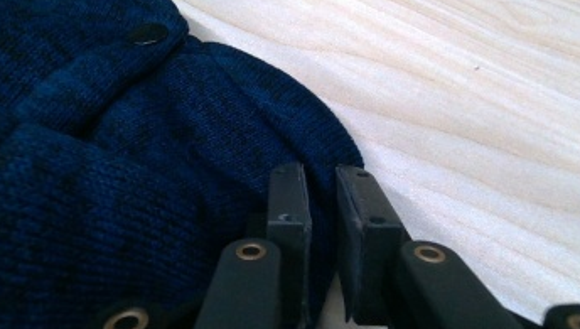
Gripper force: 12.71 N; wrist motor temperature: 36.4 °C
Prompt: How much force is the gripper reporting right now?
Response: The gripper force reads 12.71 N.

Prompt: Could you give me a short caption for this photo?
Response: A robot gripper at the edge of a navy knit garment on a light wooden surface.

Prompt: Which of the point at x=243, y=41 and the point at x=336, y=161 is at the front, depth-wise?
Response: Closer: the point at x=336, y=161

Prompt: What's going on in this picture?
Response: A black two-fingered gripper is reaching down at the edge of a dark blue knitted fabric item with a dark button, lying on a pale wood-grain surface.

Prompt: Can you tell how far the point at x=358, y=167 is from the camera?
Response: Depth: 98 mm.

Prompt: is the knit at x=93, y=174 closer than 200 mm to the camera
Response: Yes

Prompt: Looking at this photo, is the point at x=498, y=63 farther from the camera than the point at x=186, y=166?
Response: Yes

